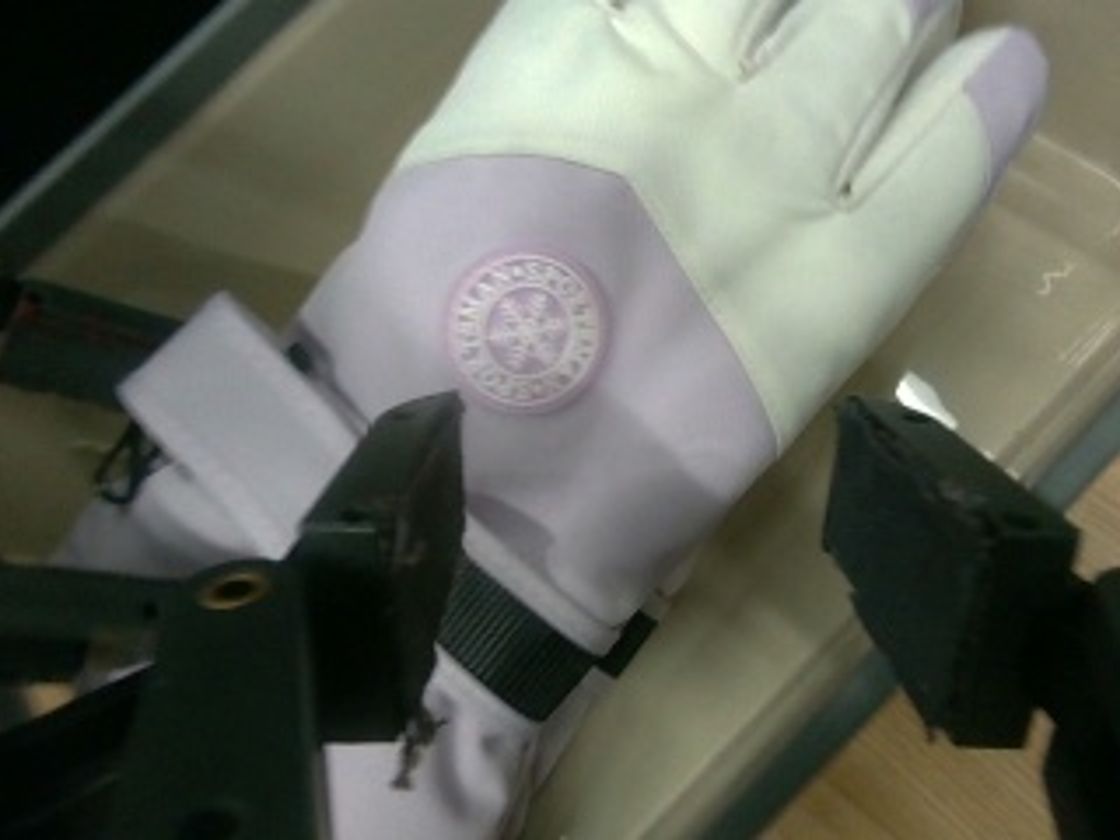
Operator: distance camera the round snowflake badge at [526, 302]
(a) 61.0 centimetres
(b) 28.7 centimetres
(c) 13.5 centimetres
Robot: (c)
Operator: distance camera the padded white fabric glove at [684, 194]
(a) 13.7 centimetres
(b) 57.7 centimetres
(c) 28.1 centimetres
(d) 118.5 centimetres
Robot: (a)
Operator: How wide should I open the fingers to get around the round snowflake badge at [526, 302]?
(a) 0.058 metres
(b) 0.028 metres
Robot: (b)
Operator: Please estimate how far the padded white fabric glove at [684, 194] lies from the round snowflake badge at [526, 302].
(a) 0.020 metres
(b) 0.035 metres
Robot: (b)
